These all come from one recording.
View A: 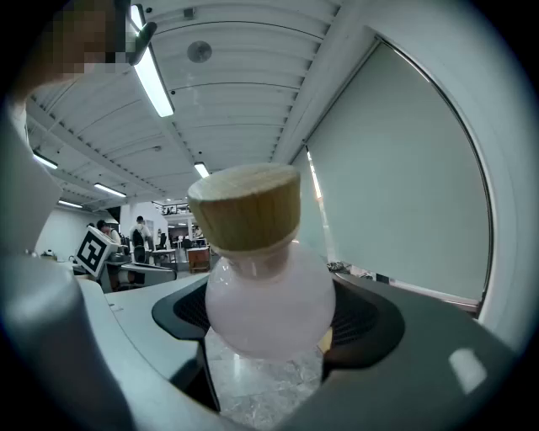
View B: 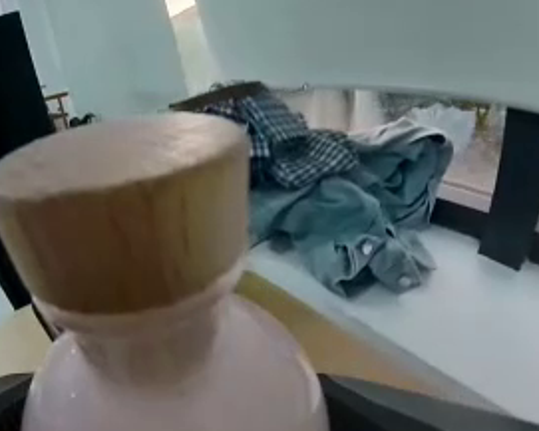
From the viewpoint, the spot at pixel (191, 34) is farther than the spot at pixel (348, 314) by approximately 0.43 metres.
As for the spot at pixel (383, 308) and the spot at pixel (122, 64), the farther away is the spot at pixel (122, 64).
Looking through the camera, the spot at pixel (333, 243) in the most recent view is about 0.45 metres away.
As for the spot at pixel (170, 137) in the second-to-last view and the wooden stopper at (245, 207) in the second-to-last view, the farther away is the spot at pixel (170, 137) in the second-to-last view.
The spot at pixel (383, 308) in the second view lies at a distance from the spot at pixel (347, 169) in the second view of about 0.20 metres.
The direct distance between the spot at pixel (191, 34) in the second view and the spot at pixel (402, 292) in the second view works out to 0.89 metres.
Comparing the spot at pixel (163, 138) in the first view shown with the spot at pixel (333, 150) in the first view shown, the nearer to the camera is the spot at pixel (333, 150) in the first view shown.
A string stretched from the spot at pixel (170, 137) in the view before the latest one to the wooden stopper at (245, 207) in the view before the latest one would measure 2.49 metres.
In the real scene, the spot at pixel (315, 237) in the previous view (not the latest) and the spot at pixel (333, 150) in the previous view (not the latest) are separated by 1.39 metres, point to point.
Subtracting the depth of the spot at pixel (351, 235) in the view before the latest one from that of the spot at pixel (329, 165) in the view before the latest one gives 0.24 metres.
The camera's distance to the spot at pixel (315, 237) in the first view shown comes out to 2.08 metres.
